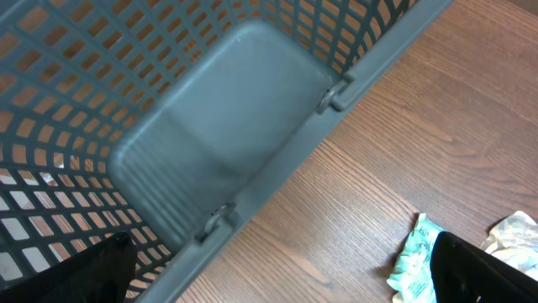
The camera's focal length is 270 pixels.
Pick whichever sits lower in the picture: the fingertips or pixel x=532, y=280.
Pixel x=532, y=280.
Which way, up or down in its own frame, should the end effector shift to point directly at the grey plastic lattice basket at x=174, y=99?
Down.
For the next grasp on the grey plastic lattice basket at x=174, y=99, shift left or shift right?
Left.
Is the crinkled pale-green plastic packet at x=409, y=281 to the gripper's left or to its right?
Right.
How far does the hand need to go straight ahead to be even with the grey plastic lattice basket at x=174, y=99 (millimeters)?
372 mm.
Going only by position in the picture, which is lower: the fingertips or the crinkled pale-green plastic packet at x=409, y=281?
The crinkled pale-green plastic packet at x=409, y=281.
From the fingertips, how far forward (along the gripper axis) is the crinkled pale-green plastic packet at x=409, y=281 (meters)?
0.169 m.
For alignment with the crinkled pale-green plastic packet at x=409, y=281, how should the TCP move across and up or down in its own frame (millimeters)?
Right 179 mm; down 229 mm.
